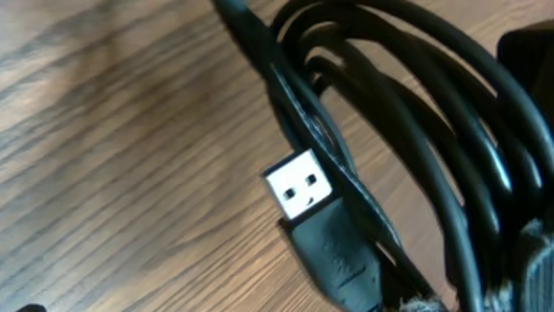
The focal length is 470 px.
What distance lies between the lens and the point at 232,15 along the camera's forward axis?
0.123 meters

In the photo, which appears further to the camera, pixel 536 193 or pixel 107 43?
pixel 107 43

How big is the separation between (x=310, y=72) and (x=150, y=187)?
0.090 meters

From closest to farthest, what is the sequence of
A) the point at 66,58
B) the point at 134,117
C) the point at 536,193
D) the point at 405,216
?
the point at 536,193 → the point at 66,58 → the point at 134,117 → the point at 405,216

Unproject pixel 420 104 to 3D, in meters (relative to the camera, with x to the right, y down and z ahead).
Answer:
(0.030, -0.011, 0.101)

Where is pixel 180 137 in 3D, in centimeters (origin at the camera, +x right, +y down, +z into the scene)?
(-4.1, -0.8, 19.4)

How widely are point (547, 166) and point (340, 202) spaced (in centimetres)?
4.8

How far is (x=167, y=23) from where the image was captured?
0.590 feet

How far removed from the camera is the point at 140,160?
0.585 feet

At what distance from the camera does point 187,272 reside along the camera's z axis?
8.28 inches

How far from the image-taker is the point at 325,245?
12.8 centimetres

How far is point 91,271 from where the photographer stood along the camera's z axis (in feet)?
0.551

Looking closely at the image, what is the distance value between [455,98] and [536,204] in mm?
26

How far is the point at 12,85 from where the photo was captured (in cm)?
13.5

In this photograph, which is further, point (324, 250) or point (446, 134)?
point (324, 250)

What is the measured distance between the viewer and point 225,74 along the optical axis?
21.0 cm

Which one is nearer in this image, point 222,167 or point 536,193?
point 536,193

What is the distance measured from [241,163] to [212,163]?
21mm

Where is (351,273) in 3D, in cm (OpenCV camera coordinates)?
(2.0, 3.3, 13.2)

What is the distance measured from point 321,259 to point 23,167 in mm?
97

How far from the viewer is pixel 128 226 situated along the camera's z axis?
0.586ft

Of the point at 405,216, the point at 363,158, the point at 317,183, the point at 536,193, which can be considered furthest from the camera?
the point at 405,216

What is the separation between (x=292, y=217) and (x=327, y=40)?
4.5 centimetres
